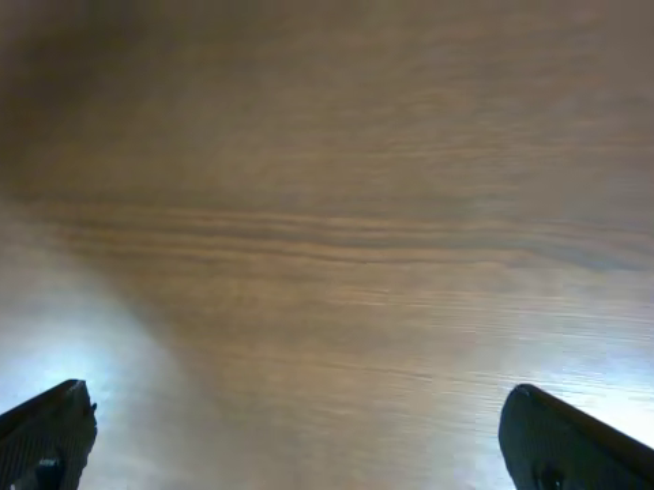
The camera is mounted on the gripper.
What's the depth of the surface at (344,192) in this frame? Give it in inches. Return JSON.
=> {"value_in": 11.2}
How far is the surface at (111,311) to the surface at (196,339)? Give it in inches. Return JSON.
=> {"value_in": 3.0}
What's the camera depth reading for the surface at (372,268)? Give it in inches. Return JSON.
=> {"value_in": 11.2}
